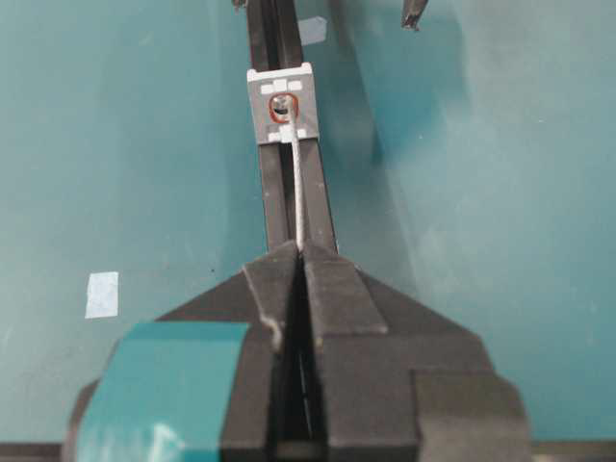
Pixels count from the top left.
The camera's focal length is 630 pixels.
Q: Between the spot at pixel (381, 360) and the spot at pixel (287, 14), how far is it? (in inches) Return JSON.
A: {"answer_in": 7.0}
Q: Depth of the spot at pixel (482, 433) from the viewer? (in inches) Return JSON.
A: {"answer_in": 2.6}
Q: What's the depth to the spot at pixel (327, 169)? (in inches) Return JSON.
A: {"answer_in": 9.2}
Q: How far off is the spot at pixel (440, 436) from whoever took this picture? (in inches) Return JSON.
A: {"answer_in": 2.5}
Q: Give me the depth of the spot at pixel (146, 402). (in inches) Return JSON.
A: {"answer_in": 2.6}
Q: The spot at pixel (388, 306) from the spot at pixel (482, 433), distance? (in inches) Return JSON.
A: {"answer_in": 1.3}
